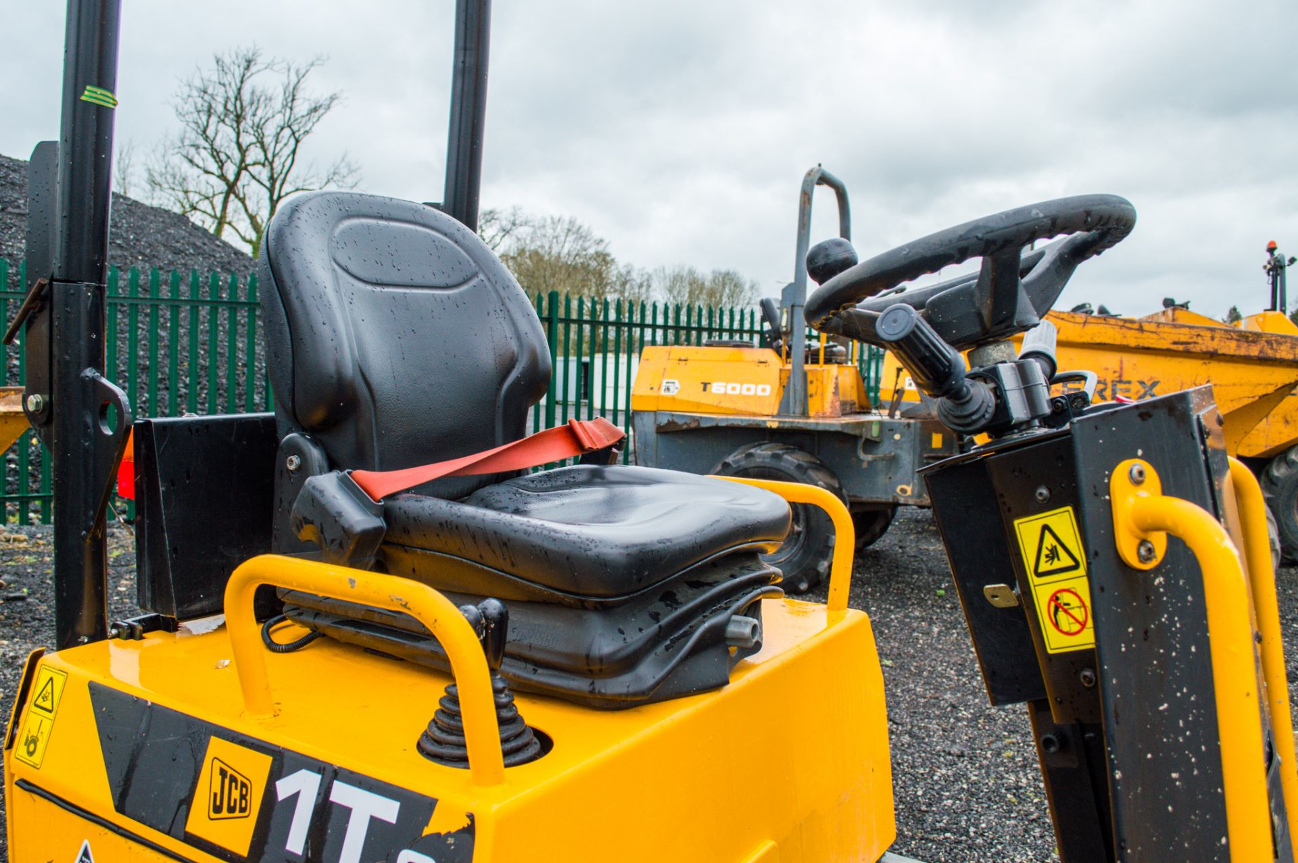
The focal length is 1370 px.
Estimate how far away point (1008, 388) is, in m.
1.427
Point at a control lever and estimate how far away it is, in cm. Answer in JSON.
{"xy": [936, 369], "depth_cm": 138.0}
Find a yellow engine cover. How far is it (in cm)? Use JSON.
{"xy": [737, 382], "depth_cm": 484.8}
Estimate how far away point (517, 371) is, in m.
1.995
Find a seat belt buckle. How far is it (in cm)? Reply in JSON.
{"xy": [339, 520], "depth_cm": 157.6}
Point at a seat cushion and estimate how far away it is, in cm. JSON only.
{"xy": [578, 531], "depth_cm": 151.0}
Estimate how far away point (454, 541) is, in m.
1.586
